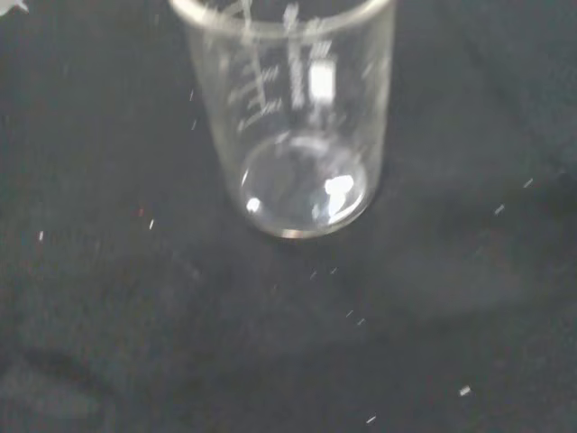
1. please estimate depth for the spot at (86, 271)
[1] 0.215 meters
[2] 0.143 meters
1
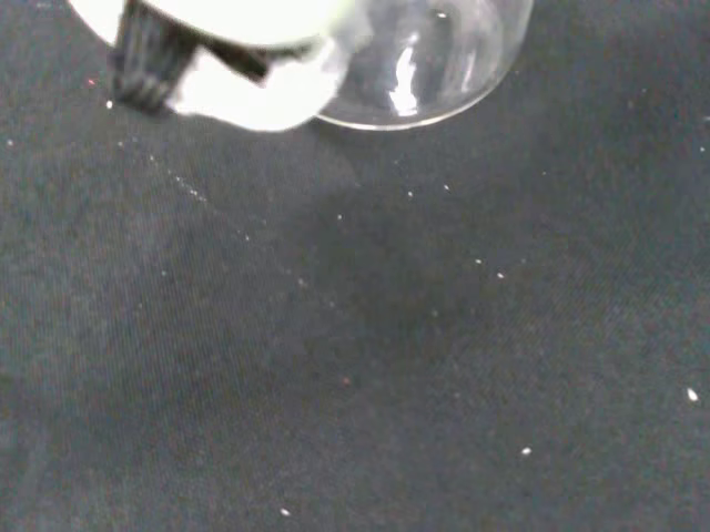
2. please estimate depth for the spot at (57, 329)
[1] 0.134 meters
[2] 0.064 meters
1
